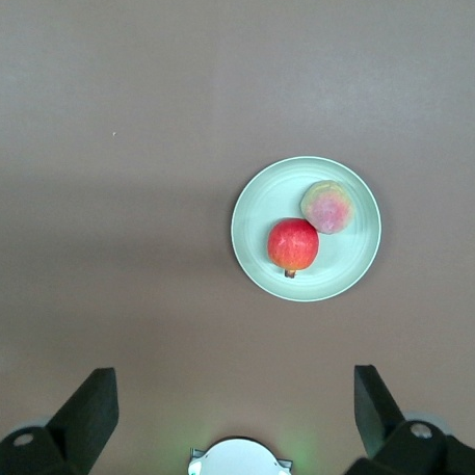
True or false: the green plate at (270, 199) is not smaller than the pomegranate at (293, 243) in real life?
true
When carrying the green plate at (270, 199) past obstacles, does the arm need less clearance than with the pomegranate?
no
